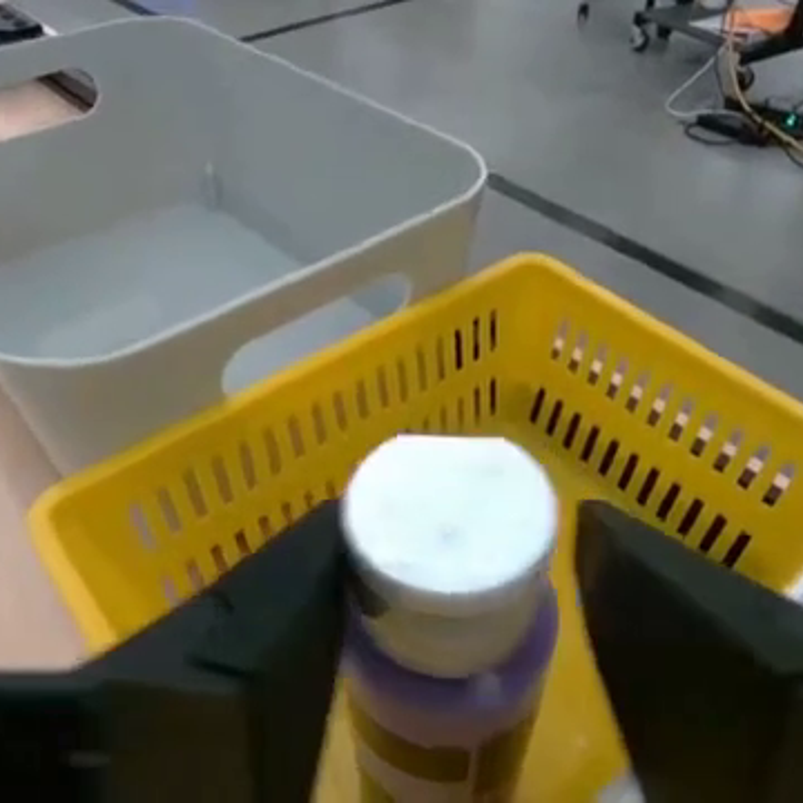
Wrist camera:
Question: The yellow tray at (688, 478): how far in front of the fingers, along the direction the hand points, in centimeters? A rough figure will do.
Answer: 8 cm

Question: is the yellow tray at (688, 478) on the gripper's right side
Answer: yep

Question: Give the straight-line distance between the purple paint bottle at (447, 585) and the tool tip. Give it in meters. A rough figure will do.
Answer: 0.03 m

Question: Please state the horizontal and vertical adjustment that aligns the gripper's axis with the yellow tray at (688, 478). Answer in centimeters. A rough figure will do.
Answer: right 7 cm / down 3 cm

